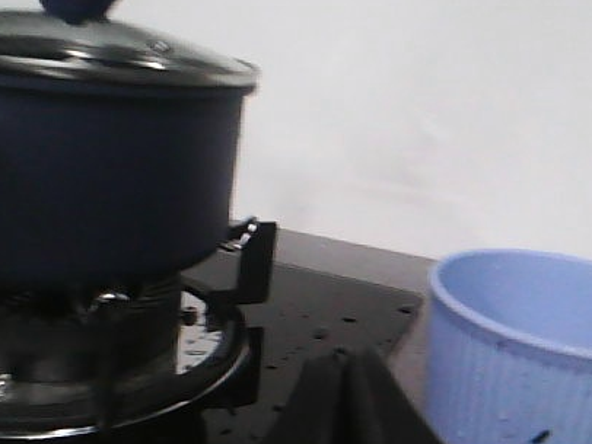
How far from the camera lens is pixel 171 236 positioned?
30.5 cm

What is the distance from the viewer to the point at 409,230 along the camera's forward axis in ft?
1.926

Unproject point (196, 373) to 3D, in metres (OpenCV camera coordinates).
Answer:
(-0.046, 0.071, 0.341)

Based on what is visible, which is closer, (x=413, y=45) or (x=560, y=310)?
(x=560, y=310)

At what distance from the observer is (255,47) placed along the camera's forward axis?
59.6 cm

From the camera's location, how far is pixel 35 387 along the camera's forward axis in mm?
315

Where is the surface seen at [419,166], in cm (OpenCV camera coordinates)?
(10.0, -4.5, 57.1)

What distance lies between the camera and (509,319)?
25.9 centimetres

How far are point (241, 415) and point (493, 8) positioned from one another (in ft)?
1.189

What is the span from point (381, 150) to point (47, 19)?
31.7cm

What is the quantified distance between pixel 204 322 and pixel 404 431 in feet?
1.049

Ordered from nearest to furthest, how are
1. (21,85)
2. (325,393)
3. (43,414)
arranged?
1. (325,393)
2. (21,85)
3. (43,414)

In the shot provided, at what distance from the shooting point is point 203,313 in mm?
410

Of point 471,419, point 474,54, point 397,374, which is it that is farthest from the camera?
point 474,54

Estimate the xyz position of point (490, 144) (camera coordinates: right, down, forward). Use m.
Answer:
(0.152, -0.060, 0.546)

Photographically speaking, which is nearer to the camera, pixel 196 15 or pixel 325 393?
pixel 325 393

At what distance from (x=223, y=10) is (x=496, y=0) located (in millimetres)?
223

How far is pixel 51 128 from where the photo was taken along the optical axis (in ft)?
0.863

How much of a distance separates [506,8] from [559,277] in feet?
1.061

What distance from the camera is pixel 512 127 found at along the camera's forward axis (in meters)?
0.538

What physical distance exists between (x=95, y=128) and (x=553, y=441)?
0.618ft

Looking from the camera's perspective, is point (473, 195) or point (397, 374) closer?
point (397, 374)

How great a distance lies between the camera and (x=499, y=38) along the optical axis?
1.728 feet
